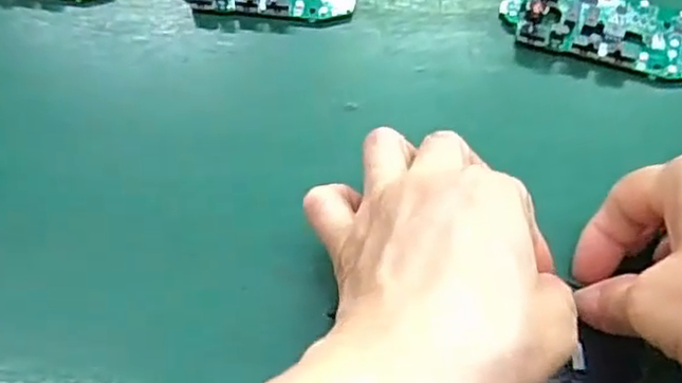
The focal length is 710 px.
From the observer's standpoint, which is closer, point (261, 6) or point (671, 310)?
point (671, 310)

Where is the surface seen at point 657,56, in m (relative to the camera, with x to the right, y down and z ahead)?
(0.153, -0.066, 0.353)

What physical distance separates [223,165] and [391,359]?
7.29 inches

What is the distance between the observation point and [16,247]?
1.054 feet

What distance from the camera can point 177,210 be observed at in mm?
342

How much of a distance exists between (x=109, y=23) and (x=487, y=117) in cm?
20.7

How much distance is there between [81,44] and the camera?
1.207 feet

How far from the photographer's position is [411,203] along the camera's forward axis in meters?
0.242

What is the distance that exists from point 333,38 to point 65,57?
5.65 inches

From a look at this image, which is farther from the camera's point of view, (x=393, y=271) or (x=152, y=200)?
(x=152, y=200)

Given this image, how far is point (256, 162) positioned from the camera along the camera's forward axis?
36.1 cm

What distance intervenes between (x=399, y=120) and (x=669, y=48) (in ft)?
0.442

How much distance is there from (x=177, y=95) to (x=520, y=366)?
222mm

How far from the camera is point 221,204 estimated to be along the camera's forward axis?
1.150 feet

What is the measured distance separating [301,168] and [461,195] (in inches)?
5.61

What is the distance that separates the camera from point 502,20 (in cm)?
37.1

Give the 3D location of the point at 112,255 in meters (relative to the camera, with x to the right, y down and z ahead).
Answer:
(-0.105, 0.030, 0.322)

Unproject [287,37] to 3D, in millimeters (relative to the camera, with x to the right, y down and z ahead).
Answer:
(-29, -82, 372)

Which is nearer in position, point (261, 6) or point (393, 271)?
point (393, 271)

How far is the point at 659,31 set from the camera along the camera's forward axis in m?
0.358

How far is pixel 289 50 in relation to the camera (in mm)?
370
